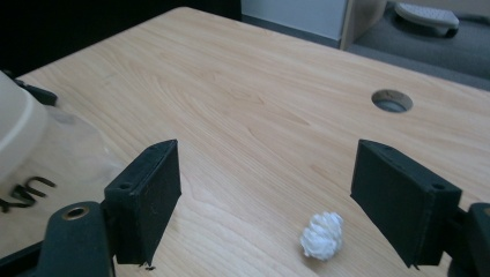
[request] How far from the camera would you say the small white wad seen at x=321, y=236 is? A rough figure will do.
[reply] Around 19 centimeters.
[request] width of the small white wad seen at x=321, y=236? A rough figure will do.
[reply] Around 3 centimeters.
